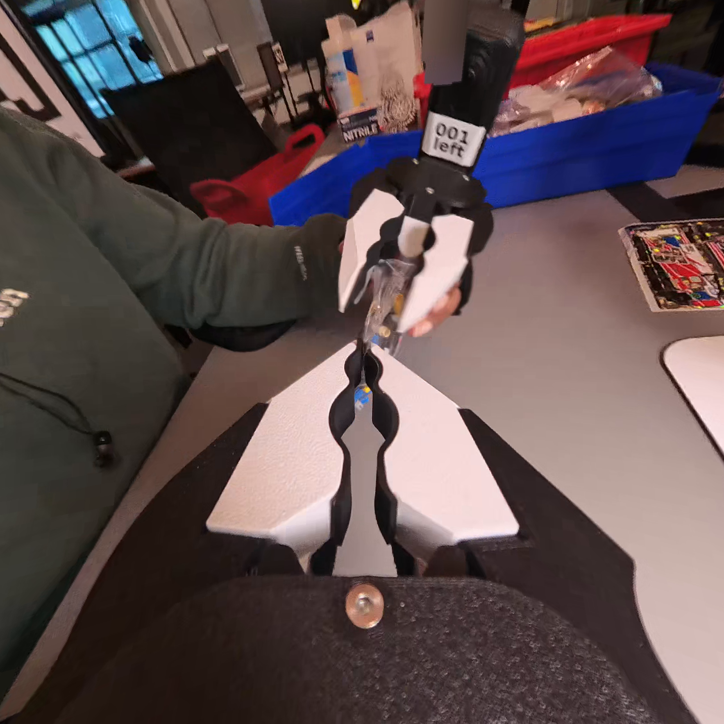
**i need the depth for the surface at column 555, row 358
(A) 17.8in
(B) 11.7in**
(B)

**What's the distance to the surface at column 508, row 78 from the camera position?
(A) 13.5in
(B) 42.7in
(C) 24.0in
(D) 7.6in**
(D)

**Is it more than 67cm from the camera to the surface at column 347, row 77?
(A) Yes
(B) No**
(A)

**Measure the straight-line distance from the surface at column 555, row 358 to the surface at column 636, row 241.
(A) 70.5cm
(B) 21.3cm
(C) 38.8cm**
(B)

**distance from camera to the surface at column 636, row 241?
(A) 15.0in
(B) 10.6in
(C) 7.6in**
(A)

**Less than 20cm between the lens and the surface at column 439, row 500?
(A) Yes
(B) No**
(A)

